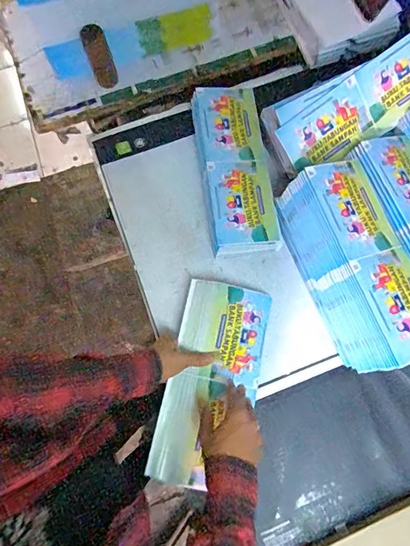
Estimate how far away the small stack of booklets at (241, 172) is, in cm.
69.7
